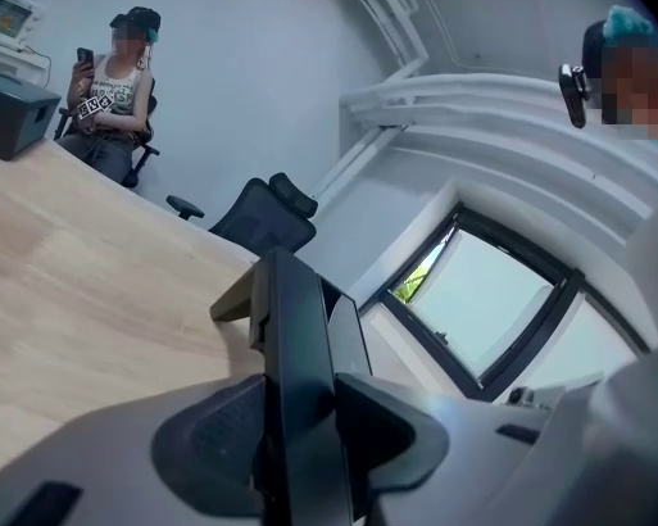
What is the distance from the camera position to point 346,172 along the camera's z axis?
1.44 m

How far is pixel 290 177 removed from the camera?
5.489 ft

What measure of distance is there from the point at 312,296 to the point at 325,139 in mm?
1925

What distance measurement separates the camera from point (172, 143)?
105.4 centimetres

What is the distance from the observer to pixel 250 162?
1439 millimetres

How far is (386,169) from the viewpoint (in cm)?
152.7

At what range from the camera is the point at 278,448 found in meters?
0.06

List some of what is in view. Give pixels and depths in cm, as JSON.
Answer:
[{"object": "black handset", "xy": [298, 366], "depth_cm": 9.1}]

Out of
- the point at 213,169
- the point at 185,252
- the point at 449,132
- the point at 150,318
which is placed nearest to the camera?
the point at 150,318

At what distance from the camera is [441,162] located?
124.0 centimetres

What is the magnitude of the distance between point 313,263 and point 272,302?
1.36 meters

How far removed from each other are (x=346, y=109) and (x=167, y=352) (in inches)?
84.81

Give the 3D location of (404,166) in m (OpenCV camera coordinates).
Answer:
(0.597, -0.751, 1.428)

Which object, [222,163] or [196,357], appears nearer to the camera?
[196,357]

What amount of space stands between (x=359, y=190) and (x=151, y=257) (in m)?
1.62

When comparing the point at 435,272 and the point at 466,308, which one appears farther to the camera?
the point at 435,272

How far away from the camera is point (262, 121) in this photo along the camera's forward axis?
132.5 cm

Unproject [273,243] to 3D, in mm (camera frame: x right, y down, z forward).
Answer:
(-302, -114, 1043)
